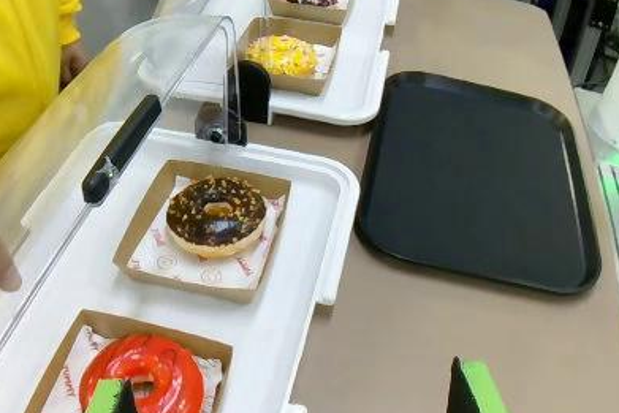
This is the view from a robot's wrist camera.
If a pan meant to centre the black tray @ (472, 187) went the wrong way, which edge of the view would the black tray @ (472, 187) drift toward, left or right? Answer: right
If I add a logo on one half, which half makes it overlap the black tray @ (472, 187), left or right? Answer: right
